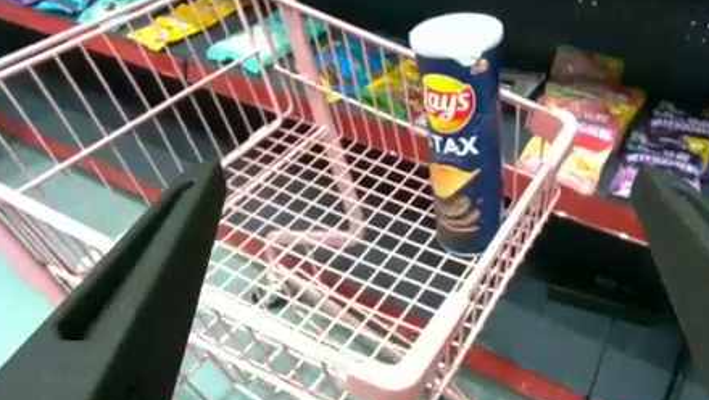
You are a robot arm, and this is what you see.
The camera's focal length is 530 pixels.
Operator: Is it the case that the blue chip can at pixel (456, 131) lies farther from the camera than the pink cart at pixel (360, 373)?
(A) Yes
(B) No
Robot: A
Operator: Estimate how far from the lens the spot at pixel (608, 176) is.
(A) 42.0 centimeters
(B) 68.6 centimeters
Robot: B
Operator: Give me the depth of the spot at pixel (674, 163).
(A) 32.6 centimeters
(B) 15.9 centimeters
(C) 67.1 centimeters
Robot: C
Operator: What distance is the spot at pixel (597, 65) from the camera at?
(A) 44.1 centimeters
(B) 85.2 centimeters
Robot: B
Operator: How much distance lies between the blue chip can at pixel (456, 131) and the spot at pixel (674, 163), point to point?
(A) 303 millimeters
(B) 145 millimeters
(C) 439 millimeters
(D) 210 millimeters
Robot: C
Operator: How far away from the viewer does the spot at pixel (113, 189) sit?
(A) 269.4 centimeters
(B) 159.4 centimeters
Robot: B
